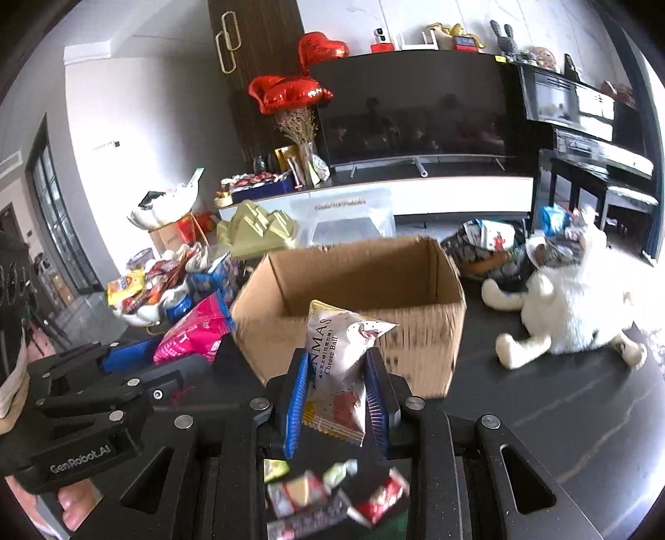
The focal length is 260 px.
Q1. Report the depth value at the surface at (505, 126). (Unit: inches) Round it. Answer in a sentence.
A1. Its depth is about 44 inches.

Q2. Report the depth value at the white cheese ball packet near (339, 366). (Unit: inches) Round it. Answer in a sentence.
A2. Its depth is about 4 inches.

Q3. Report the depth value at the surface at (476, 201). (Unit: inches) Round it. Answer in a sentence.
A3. Its depth is about 48 inches.

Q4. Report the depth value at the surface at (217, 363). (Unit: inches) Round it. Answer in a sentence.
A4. Its depth is about 16 inches.

